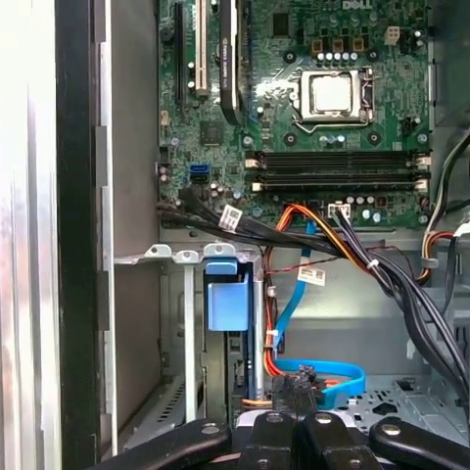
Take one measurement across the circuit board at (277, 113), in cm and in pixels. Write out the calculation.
True size ~ 24.0 cm
Edges: (160, 113), (427, 113)
Size in the image = 427 - 160 = 267 px
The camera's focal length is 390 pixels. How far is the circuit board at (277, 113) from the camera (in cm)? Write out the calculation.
Depth = focal length * true size / size in the image = 390 * 24.0 / 267 = 35.1 cm
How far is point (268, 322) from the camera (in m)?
0.29
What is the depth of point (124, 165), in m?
0.28
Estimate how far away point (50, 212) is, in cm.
37.6
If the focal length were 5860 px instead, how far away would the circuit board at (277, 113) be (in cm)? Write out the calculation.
Depth = focal length * true size / size in the image = 5860 * 24.0 / 267 = 526.7 cm
